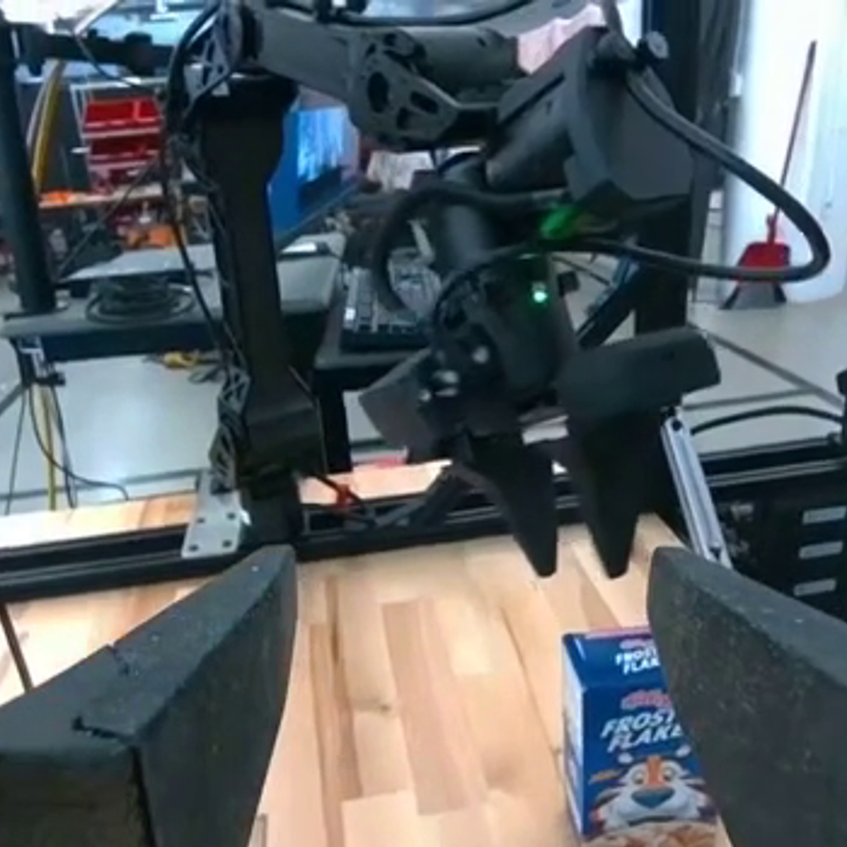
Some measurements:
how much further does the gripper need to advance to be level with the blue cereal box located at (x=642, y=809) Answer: 21.5 cm
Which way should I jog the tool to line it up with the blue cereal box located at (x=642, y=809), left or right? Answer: right
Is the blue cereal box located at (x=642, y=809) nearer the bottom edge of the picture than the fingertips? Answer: yes
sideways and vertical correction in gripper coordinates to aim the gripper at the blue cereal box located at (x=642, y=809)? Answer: right by 11.1 cm, then down by 25.7 cm
